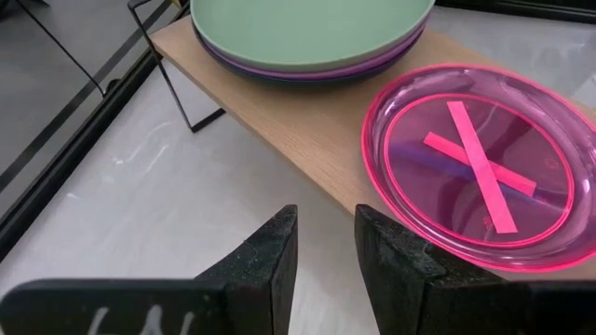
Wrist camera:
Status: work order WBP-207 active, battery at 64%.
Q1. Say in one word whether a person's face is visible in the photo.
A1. No

Q2. How far is point 557,254 from where the picture was taken?
A2. 167 mm

Q3. From where this photo was taken, how far away is the purple plate located at 308,74?
A3. 208 mm

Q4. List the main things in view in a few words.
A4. Stacked plates, pink translucent disc, wooden board, black gripper

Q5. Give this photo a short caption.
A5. Robot gripper near colorful plates on a board

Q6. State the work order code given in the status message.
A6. WBP-207

Q7. Tell me which of point 258,15 and point 424,199 is more distant from the lens.
A7. point 258,15

